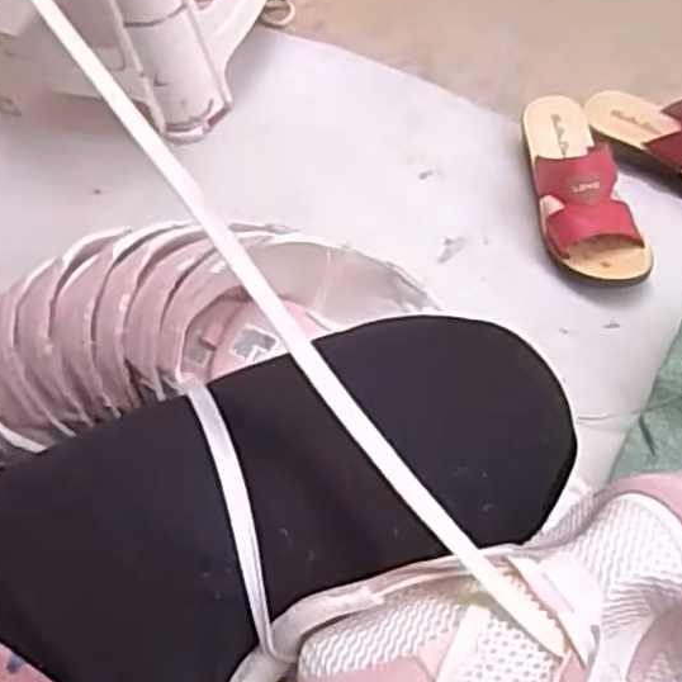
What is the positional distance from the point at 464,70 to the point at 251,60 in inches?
9.65

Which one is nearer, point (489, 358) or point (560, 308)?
point (489, 358)

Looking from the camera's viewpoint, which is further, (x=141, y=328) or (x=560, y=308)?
(x=560, y=308)

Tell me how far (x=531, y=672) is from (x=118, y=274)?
0.361 m

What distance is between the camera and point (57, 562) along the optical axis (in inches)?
13.89

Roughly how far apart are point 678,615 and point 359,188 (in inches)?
26.48

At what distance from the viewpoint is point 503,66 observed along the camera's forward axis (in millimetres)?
999

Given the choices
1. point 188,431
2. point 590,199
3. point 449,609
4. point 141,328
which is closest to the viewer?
point 449,609

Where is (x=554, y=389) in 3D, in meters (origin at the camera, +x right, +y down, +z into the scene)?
(0.100, 0.023, 0.414)

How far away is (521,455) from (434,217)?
0.539m

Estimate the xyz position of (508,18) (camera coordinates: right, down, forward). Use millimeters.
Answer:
(195, -372, 1033)

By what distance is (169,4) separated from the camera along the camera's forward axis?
0.901 m

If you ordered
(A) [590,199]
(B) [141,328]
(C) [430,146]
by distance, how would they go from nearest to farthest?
(B) [141,328] < (A) [590,199] < (C) [430,146]

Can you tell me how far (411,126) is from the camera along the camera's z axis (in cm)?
96.5

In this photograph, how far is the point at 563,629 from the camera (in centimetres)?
31.7

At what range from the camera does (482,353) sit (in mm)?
422

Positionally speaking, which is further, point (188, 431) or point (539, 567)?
point (188, 431)

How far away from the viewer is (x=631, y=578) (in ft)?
1.062

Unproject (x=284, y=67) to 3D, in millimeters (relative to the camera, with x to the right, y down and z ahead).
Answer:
(-63, -313, 1049)

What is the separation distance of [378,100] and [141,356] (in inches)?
22.22

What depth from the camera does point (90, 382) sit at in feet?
1.830

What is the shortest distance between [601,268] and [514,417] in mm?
454

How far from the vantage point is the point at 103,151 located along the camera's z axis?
40.50 inches
